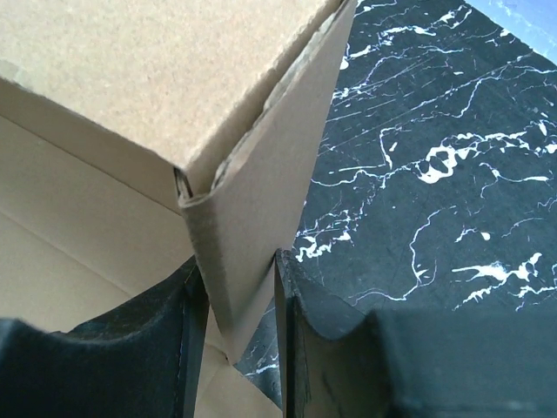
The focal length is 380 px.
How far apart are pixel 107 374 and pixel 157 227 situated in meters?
0.199

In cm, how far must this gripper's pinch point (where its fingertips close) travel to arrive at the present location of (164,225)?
11.0

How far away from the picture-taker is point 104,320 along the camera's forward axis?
7.5cm

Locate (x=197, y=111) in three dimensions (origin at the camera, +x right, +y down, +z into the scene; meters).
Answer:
(-0.014, -0.017, 0.064)

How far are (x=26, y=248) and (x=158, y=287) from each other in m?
0.186

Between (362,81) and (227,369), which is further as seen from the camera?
(362,81)

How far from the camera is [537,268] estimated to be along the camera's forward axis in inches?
9.92

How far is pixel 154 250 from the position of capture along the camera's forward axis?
234 mm

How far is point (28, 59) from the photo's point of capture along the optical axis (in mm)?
70

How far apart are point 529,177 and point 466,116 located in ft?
0.223

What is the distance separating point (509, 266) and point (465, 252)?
2.9cm

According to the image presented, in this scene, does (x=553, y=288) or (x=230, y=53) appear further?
(x=553, y=288)

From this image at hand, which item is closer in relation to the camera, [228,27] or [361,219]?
[228,27]

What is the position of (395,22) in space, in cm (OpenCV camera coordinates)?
(11.4, -18.3, 37.5)

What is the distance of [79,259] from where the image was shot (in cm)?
23.1

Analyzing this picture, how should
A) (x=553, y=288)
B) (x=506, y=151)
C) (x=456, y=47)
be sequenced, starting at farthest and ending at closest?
(x=456, y=47)
(x=506, y=151)
(x=553, y=288)

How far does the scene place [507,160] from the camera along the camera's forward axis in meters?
0.296

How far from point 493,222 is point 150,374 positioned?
26.4cm

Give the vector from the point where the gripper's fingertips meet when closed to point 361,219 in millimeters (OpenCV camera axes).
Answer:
(71, -12, 112)

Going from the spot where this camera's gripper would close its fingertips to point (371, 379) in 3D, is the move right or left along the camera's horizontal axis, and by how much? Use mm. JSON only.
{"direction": "right", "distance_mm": 25}

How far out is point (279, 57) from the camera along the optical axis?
0.235 ft

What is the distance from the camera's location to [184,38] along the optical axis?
0.072 metres

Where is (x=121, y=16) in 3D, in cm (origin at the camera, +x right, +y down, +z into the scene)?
(-3.4, -4.2, 8.0)

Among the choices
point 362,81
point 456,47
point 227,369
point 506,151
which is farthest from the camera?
point 456,47

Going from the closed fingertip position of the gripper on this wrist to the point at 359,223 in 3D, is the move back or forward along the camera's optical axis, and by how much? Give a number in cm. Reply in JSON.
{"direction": "forward", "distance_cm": 11.0}

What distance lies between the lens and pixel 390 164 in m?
0.286

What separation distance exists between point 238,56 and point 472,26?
0.398 m
